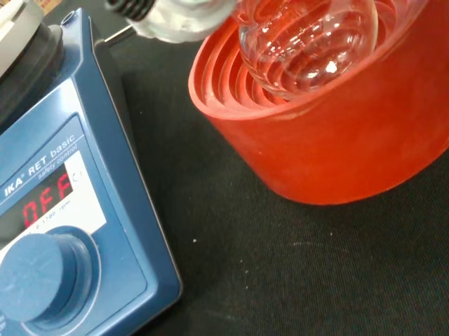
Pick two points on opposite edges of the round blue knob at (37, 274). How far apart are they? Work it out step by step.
Real size ~ 2.9 cm
Endpoints: (37, 319), (38, 233)
Apparent size = sqrt((38 - 37)**2 + (319 - 233)**2) = 86 px
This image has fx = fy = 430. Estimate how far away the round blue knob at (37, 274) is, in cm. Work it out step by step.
Depth = focal length * real size / apparent size = 430 * 2.9 / 86 = 14.5 cm
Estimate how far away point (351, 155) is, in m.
0.134
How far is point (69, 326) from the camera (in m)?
0.151
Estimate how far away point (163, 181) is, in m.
0.224
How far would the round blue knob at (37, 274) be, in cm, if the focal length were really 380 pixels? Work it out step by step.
Depth = focal length * real size / apparent size = 380 * 2.9 / 86 = 12.8 cm
